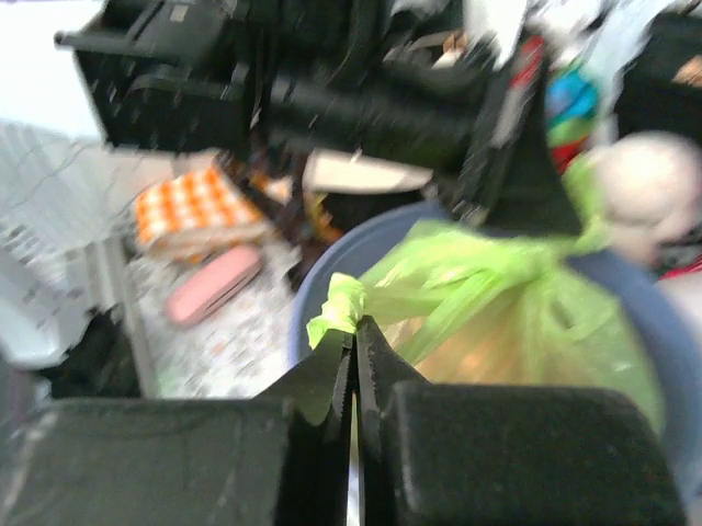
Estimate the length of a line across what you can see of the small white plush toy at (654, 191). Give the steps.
Real size ≈ 13.9 cm
Opposite edges: (640, 133), (667, 241)
Size in the image = √((667 − 640)² + (241 − 133)²) = 111 px
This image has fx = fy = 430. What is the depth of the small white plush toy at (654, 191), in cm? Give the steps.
Depth = focal length × real size / size in the image = 430 × 13.9 / 111 = 53.8 cm
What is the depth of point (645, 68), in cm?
50.4
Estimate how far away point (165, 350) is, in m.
0.591
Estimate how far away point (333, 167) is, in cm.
69.3
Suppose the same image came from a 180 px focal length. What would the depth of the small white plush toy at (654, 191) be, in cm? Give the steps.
Depth = focal length × real size / size in the image = 180 × 13.9 / 111 = 22.5 cm
